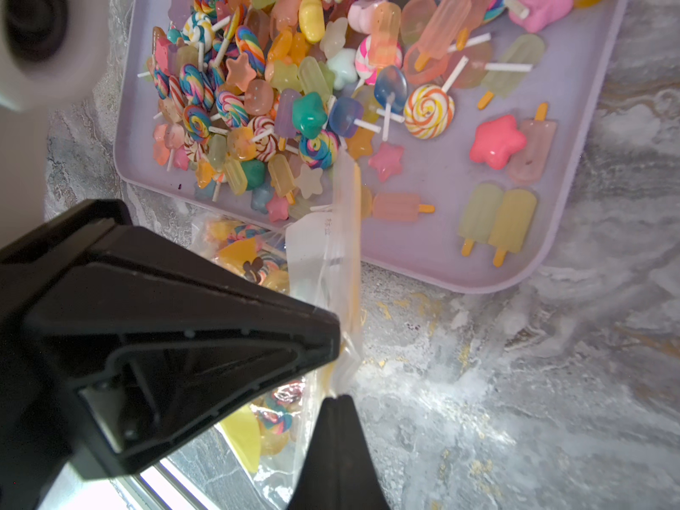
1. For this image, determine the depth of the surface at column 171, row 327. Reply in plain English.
The camera is 7.5 cm from the surface at column 171, row 327.
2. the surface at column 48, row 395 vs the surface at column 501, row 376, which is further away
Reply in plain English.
My answer is the surface at column 501, row 376.
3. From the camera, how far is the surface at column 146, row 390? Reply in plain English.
8.9 cm.
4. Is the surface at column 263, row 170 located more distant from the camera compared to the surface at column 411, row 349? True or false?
true
